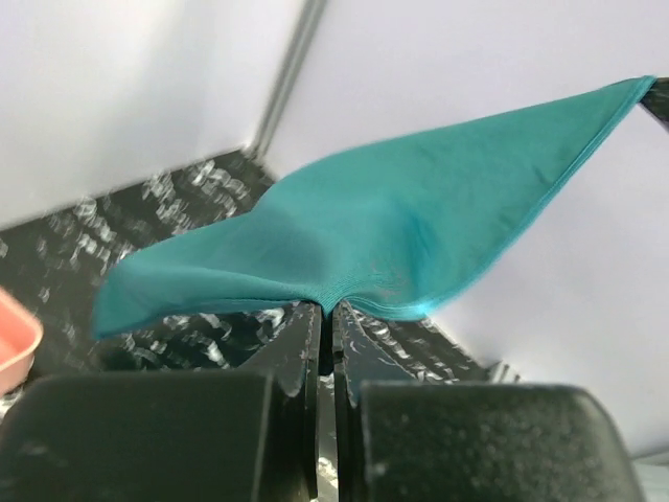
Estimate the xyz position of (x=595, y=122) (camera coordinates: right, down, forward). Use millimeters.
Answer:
(146, -74, 228)

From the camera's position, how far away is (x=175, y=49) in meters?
0.602

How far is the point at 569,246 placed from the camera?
2.257 ft

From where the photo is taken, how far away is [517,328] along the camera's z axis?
2.657 ft

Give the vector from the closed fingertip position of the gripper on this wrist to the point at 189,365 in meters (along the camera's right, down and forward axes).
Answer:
(-0.210, 0.141, 0.438)

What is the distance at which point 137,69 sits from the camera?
57.5 centimetres

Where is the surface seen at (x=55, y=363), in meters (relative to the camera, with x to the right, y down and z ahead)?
(-0.359, 0.139, 0.516)

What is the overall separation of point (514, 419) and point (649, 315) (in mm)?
816

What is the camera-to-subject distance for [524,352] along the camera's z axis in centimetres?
82.5

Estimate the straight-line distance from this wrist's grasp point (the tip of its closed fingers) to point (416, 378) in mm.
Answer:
73

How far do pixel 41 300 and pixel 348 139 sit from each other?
0.595 metres

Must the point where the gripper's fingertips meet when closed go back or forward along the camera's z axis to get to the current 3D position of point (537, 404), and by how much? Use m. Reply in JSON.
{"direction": "back", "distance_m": 0.116}

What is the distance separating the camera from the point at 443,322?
2.846ft

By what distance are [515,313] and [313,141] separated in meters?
0.547

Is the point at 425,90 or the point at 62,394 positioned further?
the point at 425,90

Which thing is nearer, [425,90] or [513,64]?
[513,64]

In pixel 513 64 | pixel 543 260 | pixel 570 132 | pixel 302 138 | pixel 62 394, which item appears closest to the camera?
pixel 62 394

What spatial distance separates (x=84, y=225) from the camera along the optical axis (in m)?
0.650

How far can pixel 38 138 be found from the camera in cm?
53.4

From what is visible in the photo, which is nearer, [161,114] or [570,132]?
[570,132]

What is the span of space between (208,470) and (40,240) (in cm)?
71.9

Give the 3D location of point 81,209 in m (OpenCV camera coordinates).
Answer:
(-0.420, -0.074, 0.665)

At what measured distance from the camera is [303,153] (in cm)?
91.4

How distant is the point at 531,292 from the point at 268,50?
2.206 ft

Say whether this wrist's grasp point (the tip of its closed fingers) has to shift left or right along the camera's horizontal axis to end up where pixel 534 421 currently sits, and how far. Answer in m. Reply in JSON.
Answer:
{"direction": "right", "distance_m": 0.018}

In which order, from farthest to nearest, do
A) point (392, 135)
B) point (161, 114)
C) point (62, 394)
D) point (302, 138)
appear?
point (302, 138)
point (392, 135)
point (161, 114)
point (62, 394)

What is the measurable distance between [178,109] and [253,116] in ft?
0.712
